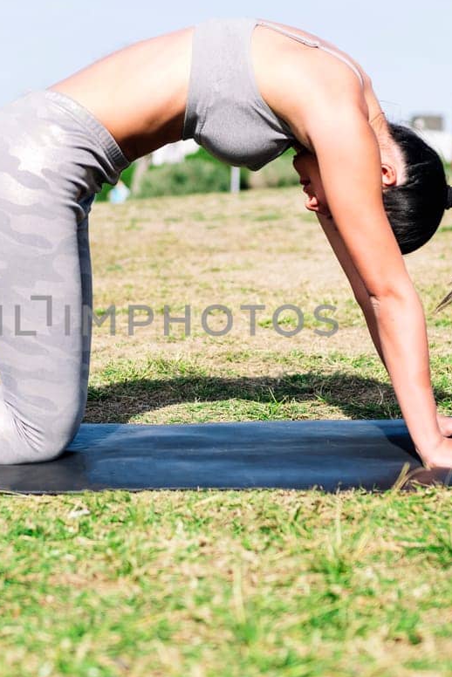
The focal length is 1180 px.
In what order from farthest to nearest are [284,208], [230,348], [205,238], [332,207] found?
[284,208]
[205,238]
[230,348]
[332,207]

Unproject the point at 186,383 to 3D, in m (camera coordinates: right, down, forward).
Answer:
(-0.17, 0.19, 5.05)

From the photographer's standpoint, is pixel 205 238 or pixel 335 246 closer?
pixel 335 246

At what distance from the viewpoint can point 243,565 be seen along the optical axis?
237 cm

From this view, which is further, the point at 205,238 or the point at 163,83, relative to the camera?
the point at 205,238

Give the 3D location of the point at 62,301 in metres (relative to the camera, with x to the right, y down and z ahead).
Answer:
(-0.43, -0.10, 3.10)

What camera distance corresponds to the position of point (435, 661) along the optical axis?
75.8 inches

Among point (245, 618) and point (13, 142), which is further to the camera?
point (13, 142)

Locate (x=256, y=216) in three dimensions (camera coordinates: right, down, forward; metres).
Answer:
(0.31, -1.26, 12.30)

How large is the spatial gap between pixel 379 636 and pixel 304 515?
739 mm

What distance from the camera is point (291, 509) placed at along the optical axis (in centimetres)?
278

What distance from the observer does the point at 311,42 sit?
3.06 m

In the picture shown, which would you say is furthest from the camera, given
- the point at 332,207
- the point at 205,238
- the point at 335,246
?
the point at 205,238

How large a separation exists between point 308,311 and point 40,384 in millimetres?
3946

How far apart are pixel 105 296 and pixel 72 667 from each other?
19.4 feet

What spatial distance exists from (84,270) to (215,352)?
2636 millimetres

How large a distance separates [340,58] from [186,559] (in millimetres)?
1389

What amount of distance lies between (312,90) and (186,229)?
8.63m

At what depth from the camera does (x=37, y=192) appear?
10.0 ft

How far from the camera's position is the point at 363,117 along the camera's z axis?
2.95m

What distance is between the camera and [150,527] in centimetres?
263

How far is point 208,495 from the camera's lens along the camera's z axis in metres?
2.92

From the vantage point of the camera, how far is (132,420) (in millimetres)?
4263
